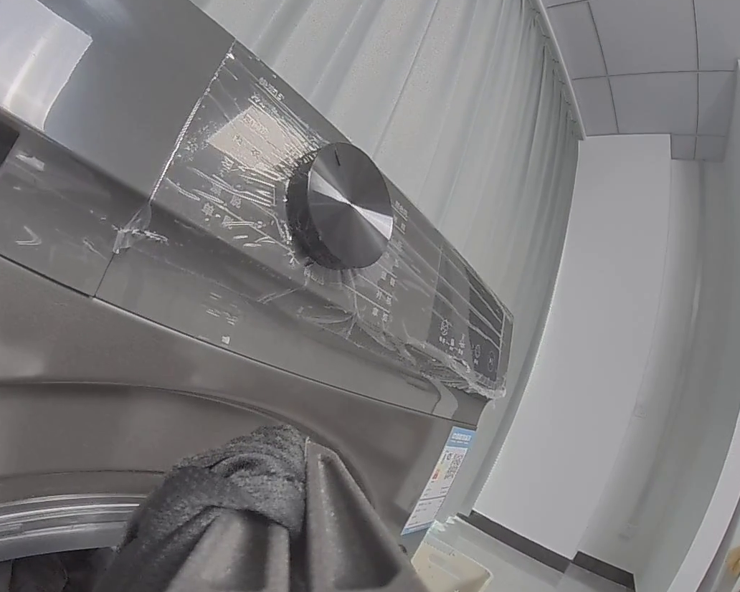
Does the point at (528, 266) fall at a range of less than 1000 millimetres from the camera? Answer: no
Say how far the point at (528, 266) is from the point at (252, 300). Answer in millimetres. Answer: 2013 millimetres
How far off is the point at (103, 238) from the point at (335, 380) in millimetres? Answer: 143 millimetres
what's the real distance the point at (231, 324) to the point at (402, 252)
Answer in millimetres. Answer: 122 millimetres
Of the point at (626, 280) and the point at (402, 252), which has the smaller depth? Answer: the point at (402, 252)
